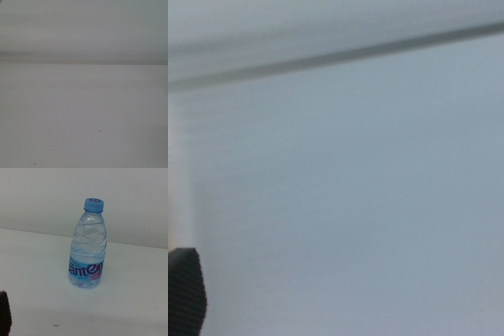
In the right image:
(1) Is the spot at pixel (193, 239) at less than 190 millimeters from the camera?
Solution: No.
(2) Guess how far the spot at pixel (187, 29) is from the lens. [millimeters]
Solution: 486 millimeters.
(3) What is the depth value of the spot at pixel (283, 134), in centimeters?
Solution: 49.3 centimeters.
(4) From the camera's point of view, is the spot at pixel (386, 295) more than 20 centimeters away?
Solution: Yes.
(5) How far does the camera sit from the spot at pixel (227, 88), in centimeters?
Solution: 50.7 centimeters.
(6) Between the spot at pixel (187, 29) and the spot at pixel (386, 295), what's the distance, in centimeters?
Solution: 36.7 centimeters.
